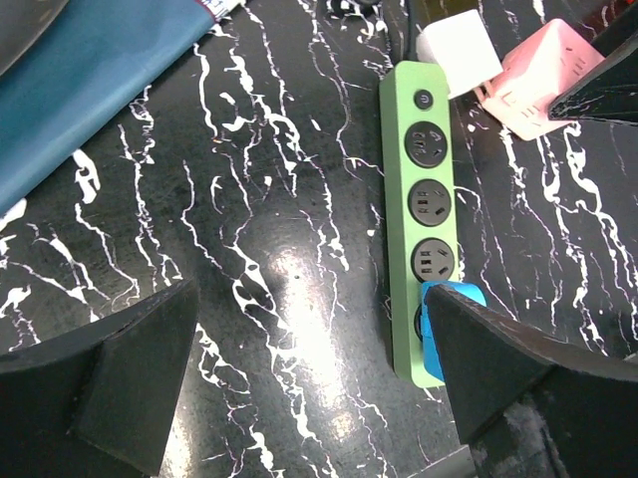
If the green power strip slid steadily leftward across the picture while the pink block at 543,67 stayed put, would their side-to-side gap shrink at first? no
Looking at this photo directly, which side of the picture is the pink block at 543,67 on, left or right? right
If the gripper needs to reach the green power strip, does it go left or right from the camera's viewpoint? right
